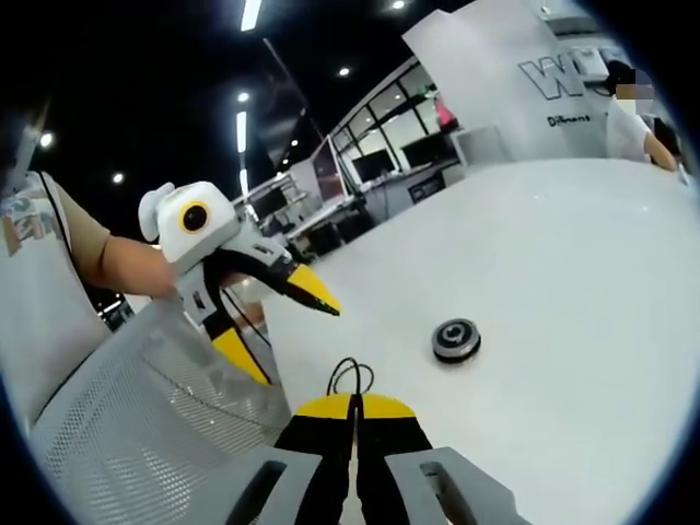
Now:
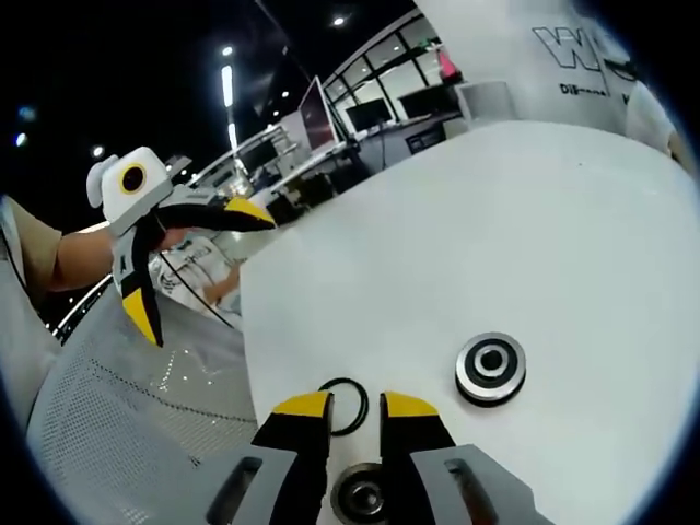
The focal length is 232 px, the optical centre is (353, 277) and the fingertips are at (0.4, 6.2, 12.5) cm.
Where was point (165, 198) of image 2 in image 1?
[230, 239]
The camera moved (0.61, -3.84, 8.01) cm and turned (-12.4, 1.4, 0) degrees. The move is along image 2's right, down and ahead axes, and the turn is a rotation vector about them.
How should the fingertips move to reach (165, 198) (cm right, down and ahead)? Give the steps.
Match in image 1: (230, 239)
Lens distortion: too large to triangulate
Estimated depth: about 16.3 cm
Right of the camera: about -18.5 cm
Down from the camera: about -7.8 cm
Offset = (right, down, depth) - fingertips = (-18.5, -7.8, 16.3) - (0.4, 6.2, 12.5) = (-18.9, -14.0, 3.8) cm
If I closed now, would that point be between the fingertips? no
